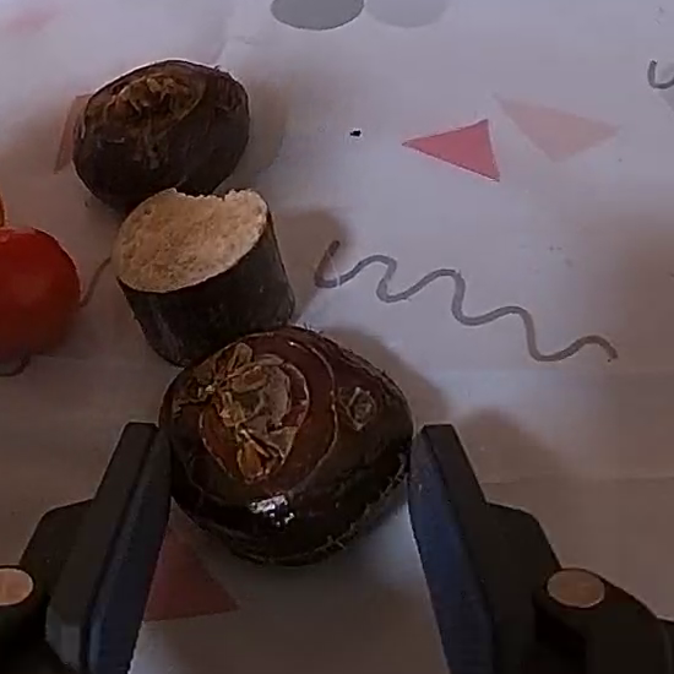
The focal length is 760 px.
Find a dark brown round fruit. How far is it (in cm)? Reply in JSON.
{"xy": [287, 447], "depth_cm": 11.7}
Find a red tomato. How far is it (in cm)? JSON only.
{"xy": [9, 288], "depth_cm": 15.0}
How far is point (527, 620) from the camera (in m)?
0.072
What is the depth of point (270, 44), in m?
0.231
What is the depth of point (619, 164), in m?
0.178
